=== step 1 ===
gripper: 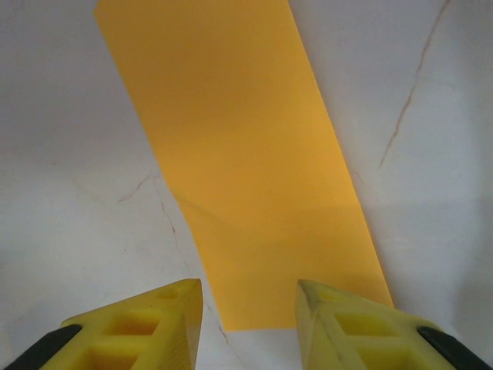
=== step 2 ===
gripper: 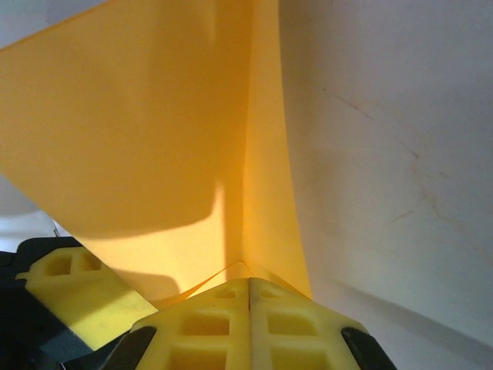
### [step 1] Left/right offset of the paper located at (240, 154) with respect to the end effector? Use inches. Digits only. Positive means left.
+0.2

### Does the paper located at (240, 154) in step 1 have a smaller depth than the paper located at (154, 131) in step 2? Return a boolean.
False

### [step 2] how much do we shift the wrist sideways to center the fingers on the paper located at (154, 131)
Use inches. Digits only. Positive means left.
+1.0

